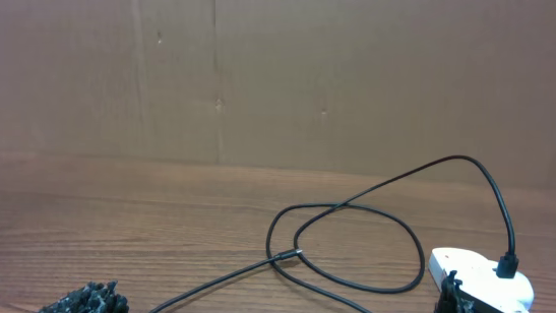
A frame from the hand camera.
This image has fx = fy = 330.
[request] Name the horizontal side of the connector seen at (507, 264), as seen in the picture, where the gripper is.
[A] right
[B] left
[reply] B
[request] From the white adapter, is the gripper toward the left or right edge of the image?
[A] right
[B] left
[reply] B
